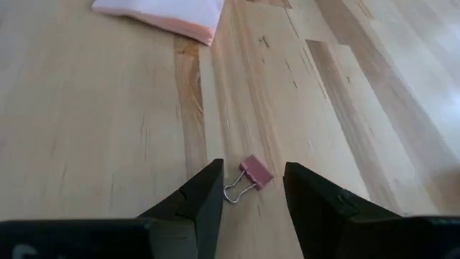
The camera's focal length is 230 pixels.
(1) What is the separation between the fingertips and the small pink binder clip at (249, 177)? Round it. Answer in a sentence.
Solution: It measures 0.02 metres.
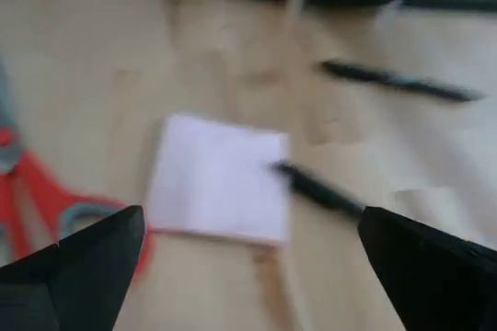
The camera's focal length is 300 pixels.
(2) What is the separation between the fingertips and the red-handled scissors at (8, 184)? Round it. Answer in a sentence.
Solution: It measures 0.12 metres.
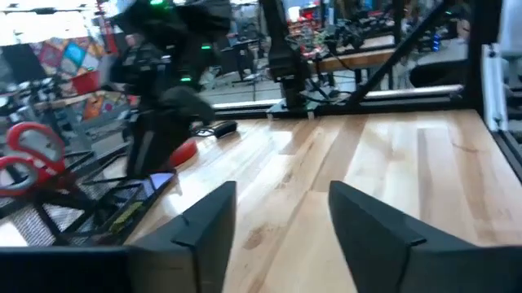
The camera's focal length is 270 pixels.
(3) What is the separation between the fingertips and the organizer at (77, 207)? Round it. Answer in a sentence.
Solution: It measures 0.34 metres.
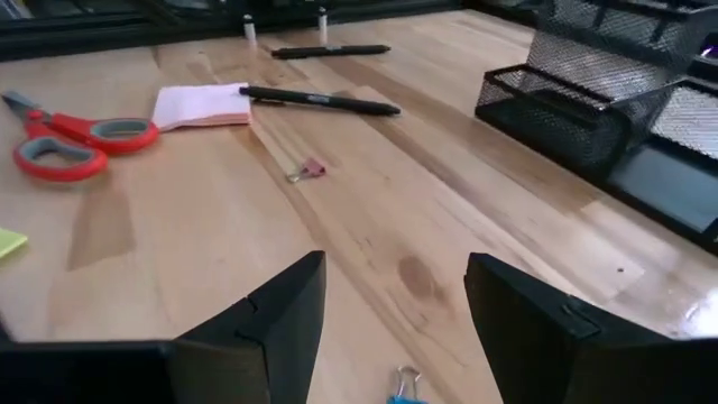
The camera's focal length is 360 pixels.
(4) What is the separation between the fingertips and the small pink clip at (305, 170)? Round it. Answer in a sentence.
Solution: It measures 0.15 metres.
